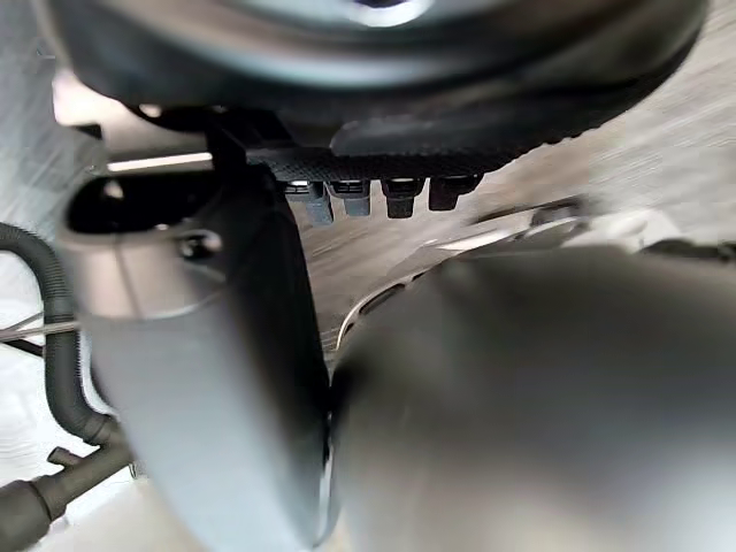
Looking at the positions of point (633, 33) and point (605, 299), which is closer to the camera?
point (633, 33)

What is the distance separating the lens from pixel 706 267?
0.216 ft

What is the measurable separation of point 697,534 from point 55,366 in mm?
663

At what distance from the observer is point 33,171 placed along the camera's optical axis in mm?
1012

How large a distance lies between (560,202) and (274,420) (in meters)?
0.601

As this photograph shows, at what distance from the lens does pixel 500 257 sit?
8.6 cm

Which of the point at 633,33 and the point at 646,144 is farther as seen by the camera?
the point at 646,144

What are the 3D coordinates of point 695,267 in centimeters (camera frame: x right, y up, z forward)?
(6.2, 0.3, 6.6)

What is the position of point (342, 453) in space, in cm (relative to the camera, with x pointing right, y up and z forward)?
(-0.6, -3.3, 6.7)

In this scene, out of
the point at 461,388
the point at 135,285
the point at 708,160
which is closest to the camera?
the point at 135,285

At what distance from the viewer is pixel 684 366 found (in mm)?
49

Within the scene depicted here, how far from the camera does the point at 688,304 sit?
0.190 feet

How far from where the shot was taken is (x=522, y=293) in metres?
0.073

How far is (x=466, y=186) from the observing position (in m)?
0.106

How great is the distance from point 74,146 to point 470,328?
1.231 meters

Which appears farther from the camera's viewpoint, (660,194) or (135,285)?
(660,194)

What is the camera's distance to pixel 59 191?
0.983 m

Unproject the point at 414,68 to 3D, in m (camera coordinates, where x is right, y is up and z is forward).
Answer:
(0.005, 0.025, 0.041)

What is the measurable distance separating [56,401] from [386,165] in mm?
627

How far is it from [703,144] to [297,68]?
0.649 m

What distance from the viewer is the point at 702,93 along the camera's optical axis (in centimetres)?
45.7

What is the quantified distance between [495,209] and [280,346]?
23.27 inches

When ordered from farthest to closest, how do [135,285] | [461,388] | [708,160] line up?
[708,160] → [461,388] → [135,285]
